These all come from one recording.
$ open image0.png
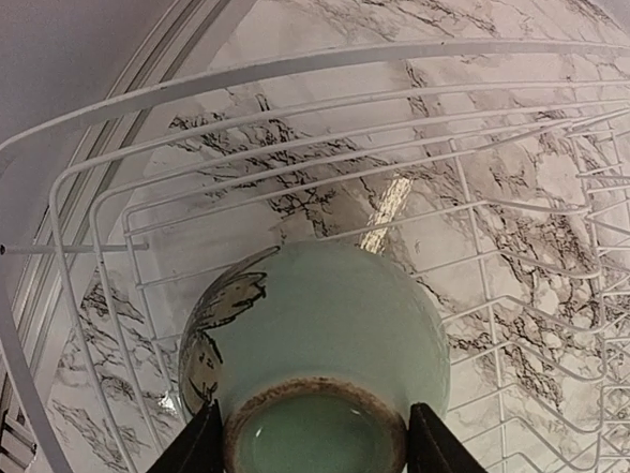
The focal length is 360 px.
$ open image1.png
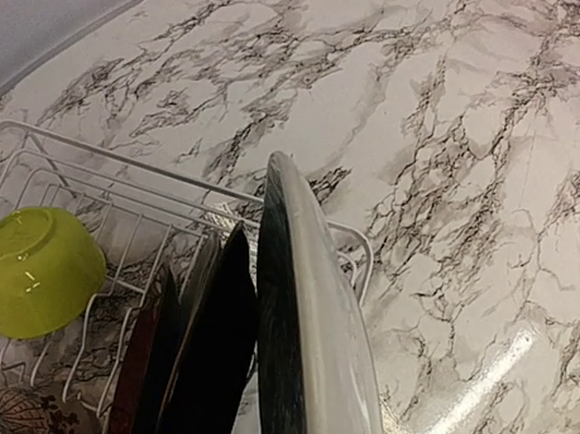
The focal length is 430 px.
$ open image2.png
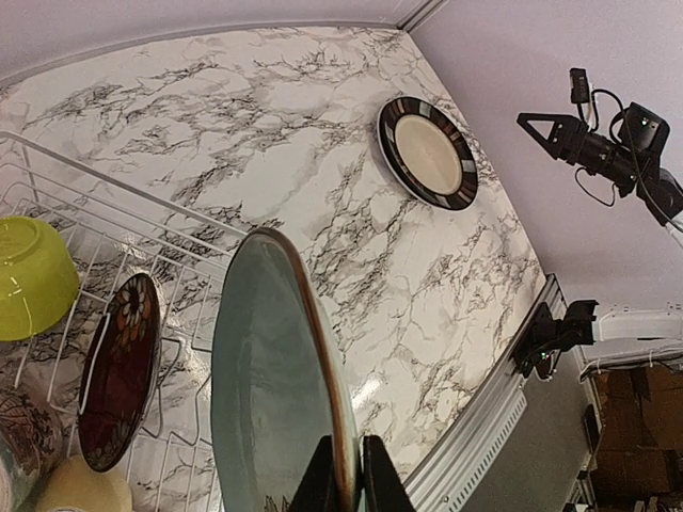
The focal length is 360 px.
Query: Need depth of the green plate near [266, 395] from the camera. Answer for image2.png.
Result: 16.8 centimetres
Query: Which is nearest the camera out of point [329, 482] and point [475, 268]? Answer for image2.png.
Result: point [329, 482]
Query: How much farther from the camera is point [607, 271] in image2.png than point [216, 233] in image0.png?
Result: 48.0 centimetres
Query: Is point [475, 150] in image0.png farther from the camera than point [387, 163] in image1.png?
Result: nope
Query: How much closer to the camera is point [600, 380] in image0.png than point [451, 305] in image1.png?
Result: 14.0 centimetres
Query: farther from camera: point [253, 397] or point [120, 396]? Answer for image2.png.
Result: point [120, 396]
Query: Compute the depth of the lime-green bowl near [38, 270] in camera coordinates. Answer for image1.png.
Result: 26.0 centimetres
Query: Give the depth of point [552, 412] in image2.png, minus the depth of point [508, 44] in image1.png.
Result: 19.9 centimetres
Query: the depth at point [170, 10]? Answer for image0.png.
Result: 23.9 centimetres
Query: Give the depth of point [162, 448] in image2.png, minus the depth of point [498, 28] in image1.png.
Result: -19.3 centimetres
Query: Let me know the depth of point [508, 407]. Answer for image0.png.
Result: 22.7 centimetres
